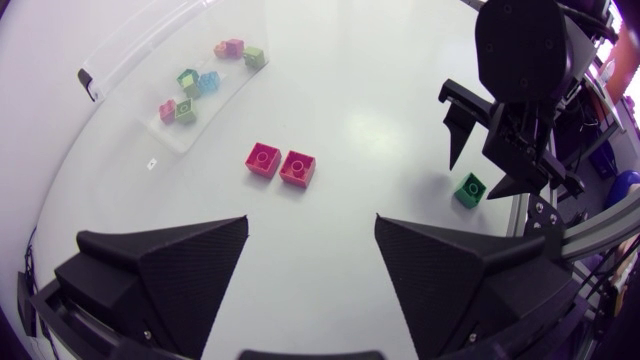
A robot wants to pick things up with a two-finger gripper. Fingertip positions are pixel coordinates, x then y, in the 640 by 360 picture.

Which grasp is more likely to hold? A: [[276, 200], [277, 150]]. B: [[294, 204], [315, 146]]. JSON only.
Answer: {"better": "B", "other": "slips"}

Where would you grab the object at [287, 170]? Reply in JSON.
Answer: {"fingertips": [[291, 196], [307, 150]]}

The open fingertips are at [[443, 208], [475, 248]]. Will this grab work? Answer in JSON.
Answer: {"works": false, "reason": "misses"}

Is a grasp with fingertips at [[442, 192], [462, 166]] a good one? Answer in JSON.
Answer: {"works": false, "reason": "slips"}

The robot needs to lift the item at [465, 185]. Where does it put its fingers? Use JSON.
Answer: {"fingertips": [[452, 172], [483, 211]]}

